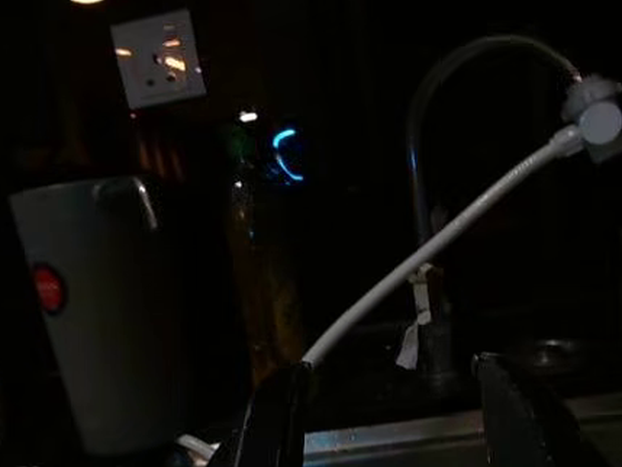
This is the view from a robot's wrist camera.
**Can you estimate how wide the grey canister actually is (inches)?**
4.7

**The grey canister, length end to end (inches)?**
9.4

